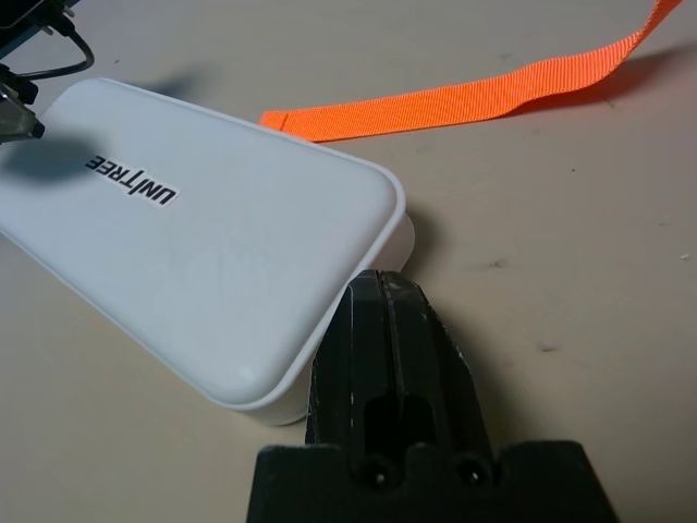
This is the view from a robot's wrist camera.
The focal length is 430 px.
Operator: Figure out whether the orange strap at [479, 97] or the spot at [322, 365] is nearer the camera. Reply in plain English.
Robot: Looks like the spot at [322, 365].
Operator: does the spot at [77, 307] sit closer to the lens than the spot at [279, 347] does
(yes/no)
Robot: no
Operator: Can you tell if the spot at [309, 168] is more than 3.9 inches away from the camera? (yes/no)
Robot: yes
